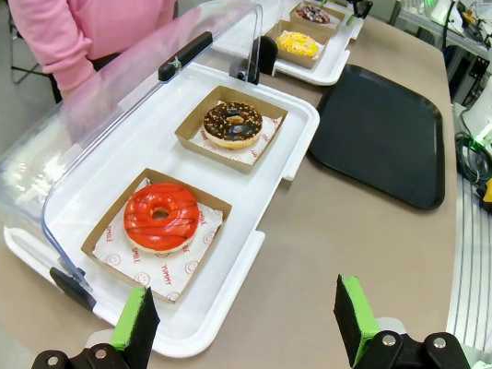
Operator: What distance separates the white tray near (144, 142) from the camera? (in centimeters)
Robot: 50.5 cm
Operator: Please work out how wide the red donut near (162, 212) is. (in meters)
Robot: 0.091 m
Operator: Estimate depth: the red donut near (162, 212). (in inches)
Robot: 15.7 in
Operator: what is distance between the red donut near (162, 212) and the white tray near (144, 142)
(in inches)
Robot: 6.3 in
